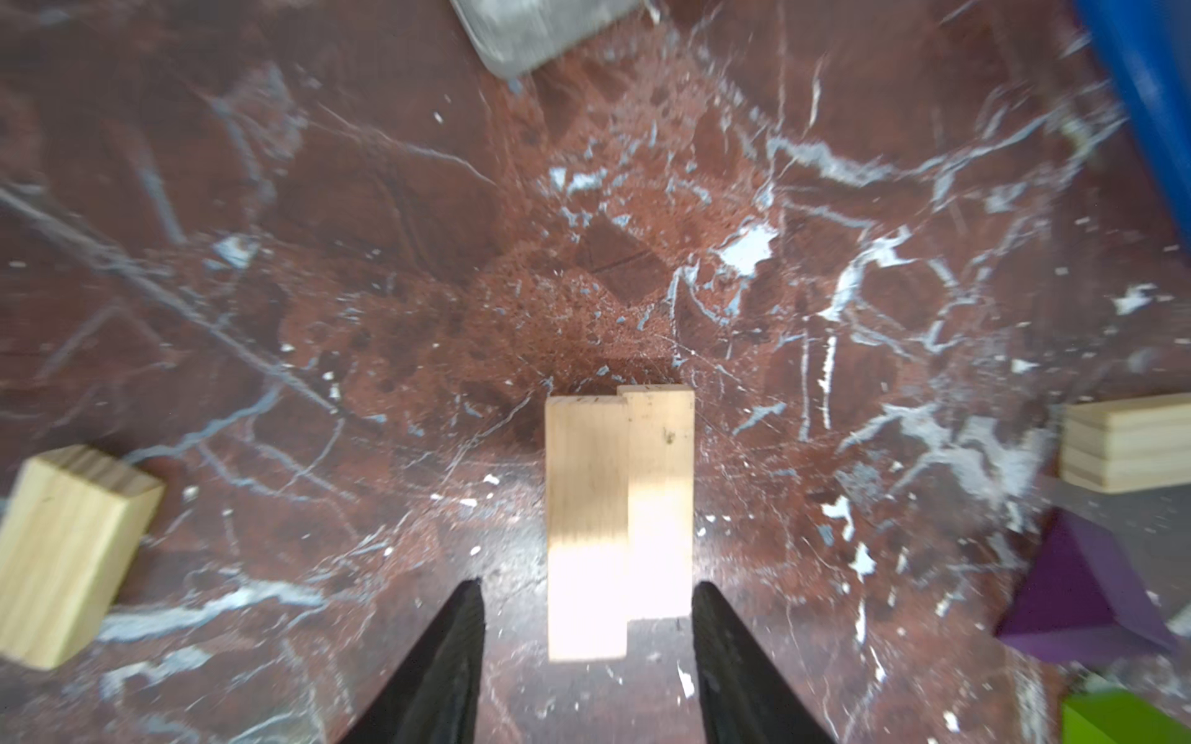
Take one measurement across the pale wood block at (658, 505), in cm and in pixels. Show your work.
True span ≈ 7.7 cm
Edge pixels: (655, 385), (662, 618)
Apparent span = √((662 - 655)² + (618 - 385)²) = 233 px
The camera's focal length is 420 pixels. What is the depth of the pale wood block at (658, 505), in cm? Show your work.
Depth = focal length · true span / apparent span = 420 · 7.7 / 233 = 13.9 cm
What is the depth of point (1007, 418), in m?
0.17
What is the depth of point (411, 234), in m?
0.14
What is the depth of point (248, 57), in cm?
13.2
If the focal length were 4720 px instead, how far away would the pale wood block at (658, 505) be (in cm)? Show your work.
Depth = focal length · true span / apparent span = 4720 · 7.7 / 233 = 156.0 cm
